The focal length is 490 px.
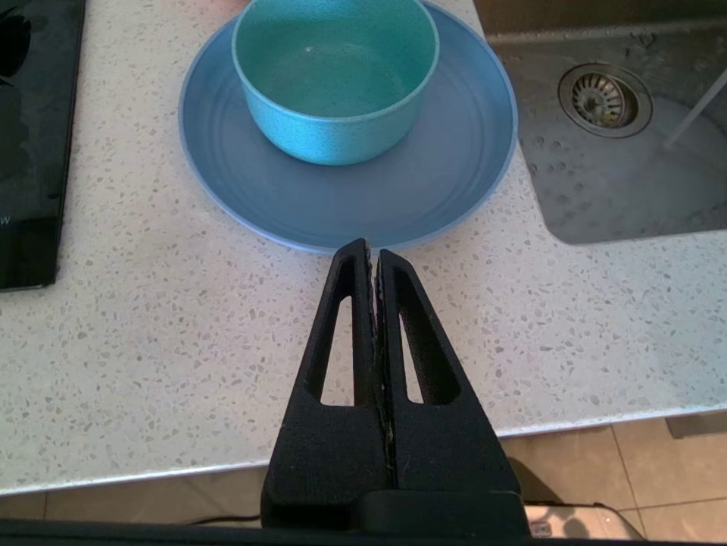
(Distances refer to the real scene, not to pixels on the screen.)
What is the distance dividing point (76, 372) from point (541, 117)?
1.096 ft

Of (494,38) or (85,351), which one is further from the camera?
(494,38)

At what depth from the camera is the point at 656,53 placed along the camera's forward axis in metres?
0.381

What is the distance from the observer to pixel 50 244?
0.891 feet

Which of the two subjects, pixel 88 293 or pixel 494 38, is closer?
pixel 88 293

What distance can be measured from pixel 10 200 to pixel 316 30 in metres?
0.219

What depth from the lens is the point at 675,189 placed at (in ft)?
1.114

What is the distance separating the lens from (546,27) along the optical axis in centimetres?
38.0

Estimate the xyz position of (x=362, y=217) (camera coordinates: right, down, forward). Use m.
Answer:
(-0.001, -0.033, 0.295)

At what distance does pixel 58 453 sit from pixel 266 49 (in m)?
0.261

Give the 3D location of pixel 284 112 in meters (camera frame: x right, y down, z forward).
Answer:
(-0.042, -0.084, 0.257)

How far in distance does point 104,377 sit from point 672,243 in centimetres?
34.9

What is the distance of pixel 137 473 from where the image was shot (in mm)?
237

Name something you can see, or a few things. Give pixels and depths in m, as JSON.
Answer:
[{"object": "bench", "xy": [137, 333], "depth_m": 0.265}]

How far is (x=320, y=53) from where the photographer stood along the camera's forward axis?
12.89 inches

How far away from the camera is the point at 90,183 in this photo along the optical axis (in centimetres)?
29.5

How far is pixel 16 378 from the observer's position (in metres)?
0.249
